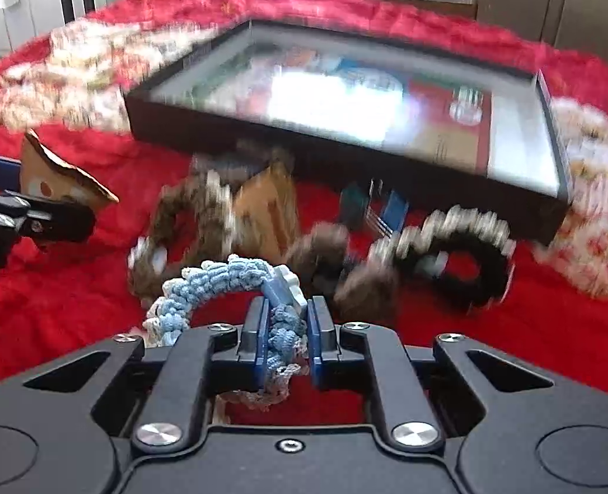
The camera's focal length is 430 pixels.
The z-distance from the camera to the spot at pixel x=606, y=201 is 28.1 centimetres.
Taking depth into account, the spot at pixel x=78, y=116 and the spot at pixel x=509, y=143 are 37.7 centimetres apart.
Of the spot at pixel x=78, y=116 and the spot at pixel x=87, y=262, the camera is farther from the spot at pixel x=78, y=116.
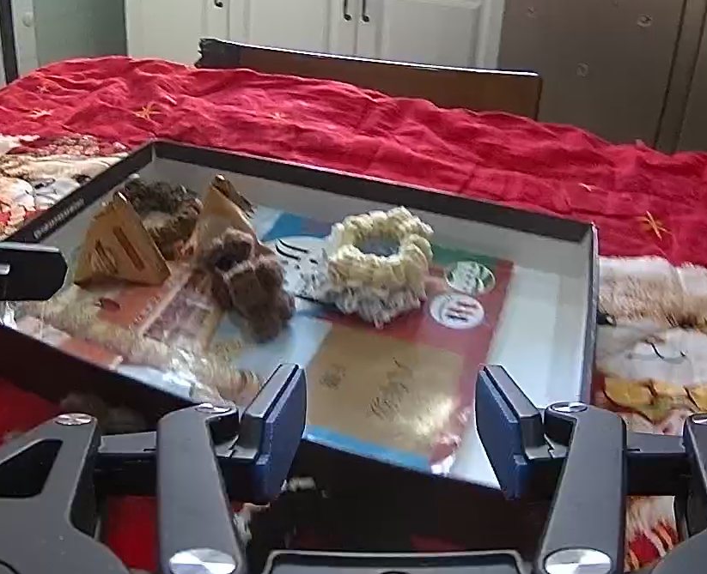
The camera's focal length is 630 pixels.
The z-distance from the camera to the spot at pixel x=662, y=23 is 116.2 centimetres.
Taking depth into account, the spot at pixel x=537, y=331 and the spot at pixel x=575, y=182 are 21.9 centimetres apart.
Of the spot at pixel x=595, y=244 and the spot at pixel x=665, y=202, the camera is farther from the spot at pixel x=665, y=202.
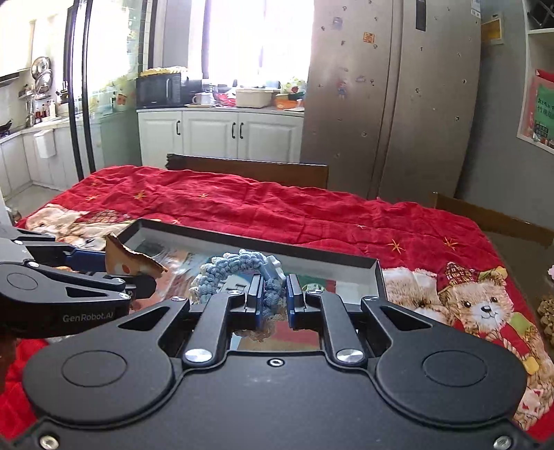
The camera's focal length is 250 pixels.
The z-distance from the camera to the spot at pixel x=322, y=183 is 62.8 centimetres.
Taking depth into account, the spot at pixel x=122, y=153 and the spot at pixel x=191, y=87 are 82.2 centimetres apart.
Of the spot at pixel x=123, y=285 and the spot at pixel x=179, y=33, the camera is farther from the spot at pixel x=179, y=33.
